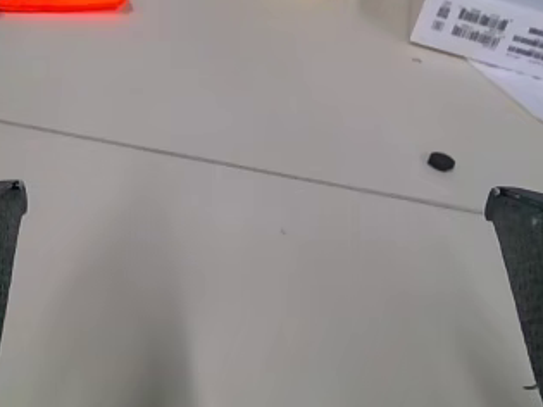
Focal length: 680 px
| the point at (538, 92) z distance from camera (m) | 0.357 |
| the point at (238, 261) z distance from camera (m) | 0.200 |
| the point at (512, 212) z distance from camera (m) | 0.097 |
| the point at (188, 142) z distance from camera (m) | 0.246 |
| the point at (431, 137) z distance from camera (m) | 0.293 |
| the point at (468, 180) z distance from camera (m) | 0.271 |
| camera-to-point at (283, 173) distance (m) | 0.243 |
| the point at (468, 180) / the point at (512, 212) distance (m) | 0.179 |
